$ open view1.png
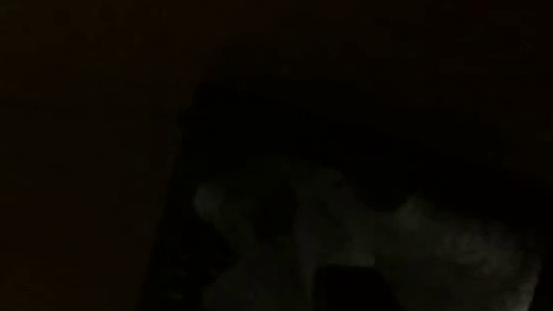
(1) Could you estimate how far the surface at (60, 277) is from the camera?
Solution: About 300 millimeters.
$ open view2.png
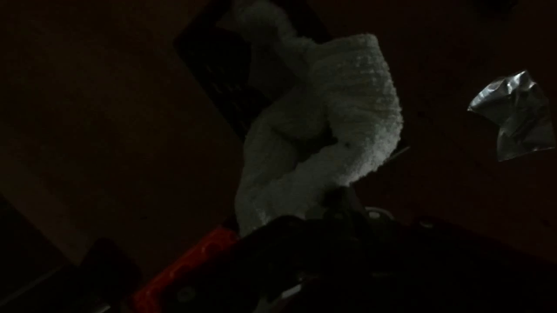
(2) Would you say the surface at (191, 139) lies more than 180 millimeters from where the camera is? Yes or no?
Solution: Yes.
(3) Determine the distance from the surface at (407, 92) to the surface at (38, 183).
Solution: About 491 millimeters.
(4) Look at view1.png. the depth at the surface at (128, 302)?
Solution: About 303 millimeters.
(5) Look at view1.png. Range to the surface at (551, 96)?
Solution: About 286 millimeters.
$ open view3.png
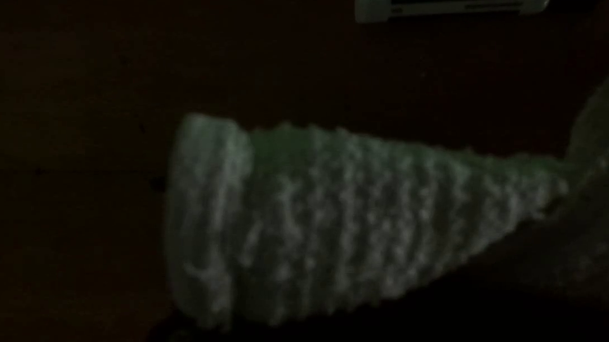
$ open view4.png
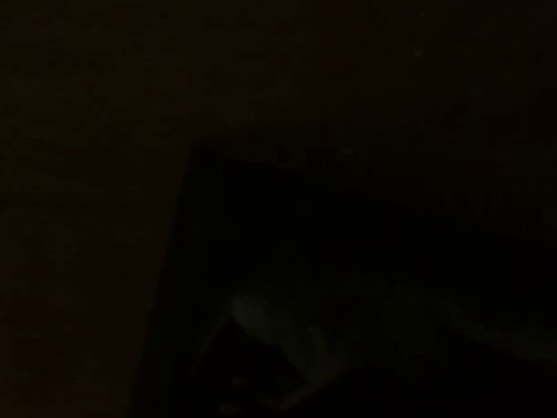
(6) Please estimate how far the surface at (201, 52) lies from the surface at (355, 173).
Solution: About 62 millimeters.
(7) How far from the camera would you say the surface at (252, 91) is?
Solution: About 219 millimeters.
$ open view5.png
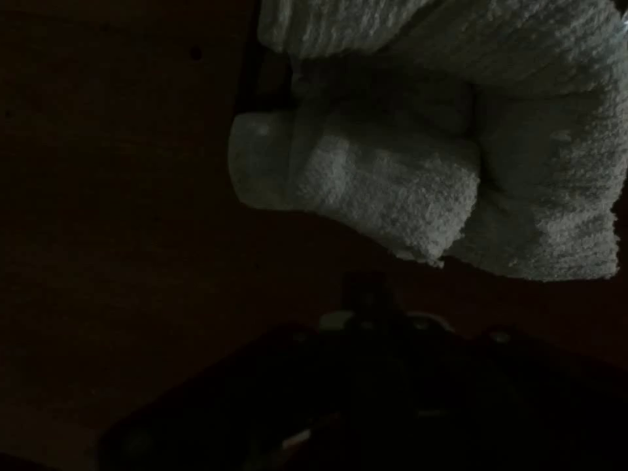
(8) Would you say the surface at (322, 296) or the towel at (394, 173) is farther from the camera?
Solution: The surface at (322, 296).
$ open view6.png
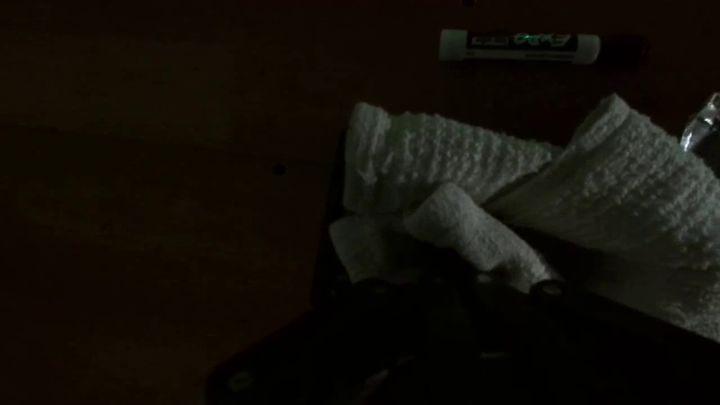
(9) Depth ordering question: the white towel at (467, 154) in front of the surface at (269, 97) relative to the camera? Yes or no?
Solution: Yes.
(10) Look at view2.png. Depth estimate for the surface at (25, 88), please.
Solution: About 417 millimeters.
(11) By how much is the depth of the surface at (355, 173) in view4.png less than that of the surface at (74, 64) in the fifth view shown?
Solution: 135 millimeters.
